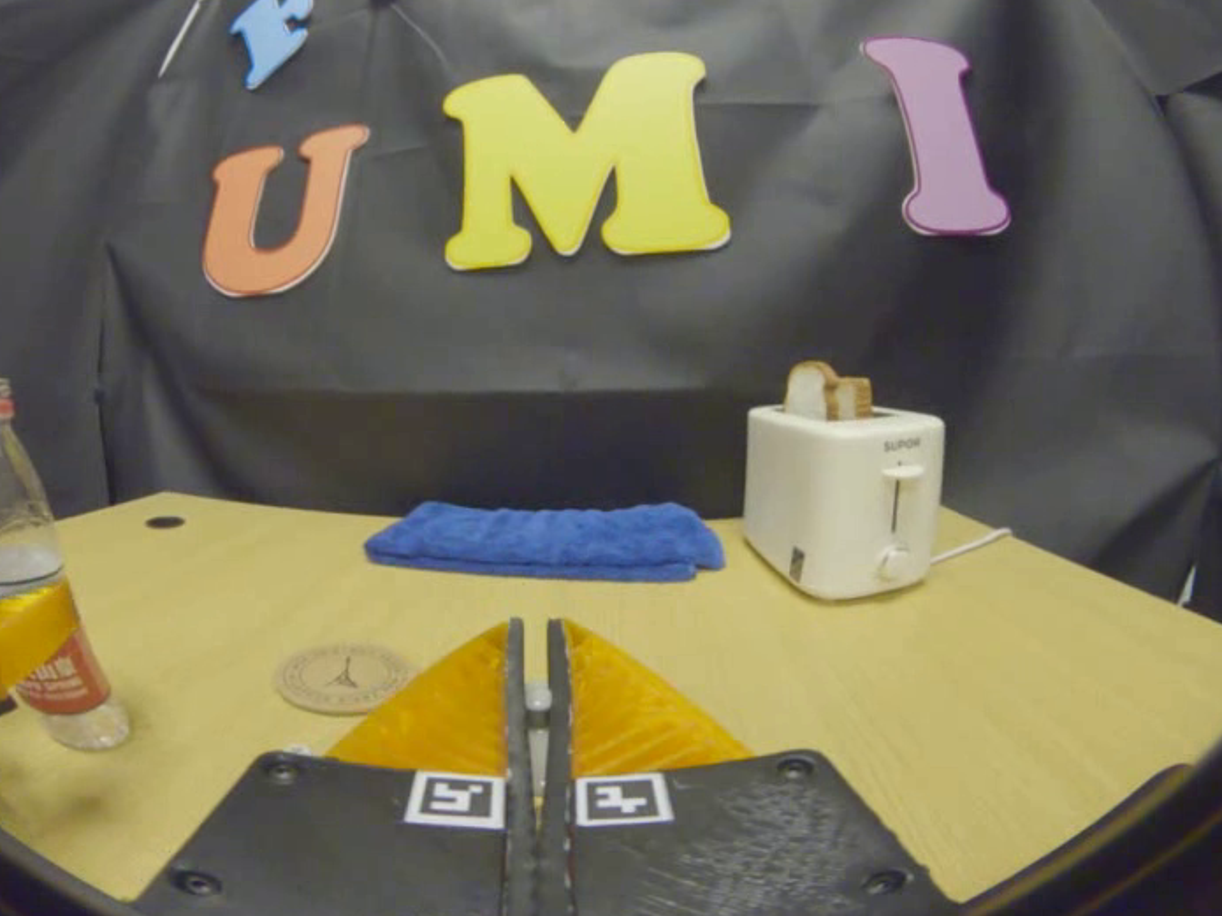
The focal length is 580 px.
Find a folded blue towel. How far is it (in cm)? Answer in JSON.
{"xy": [547, 540], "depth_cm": 60.6}
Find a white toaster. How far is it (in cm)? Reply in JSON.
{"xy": [844, 501], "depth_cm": 39.9}
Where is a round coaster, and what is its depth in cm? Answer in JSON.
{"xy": [343, 677], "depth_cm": 31.8}
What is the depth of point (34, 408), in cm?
73.1
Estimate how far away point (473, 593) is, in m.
0.493
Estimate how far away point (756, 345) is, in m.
0.632
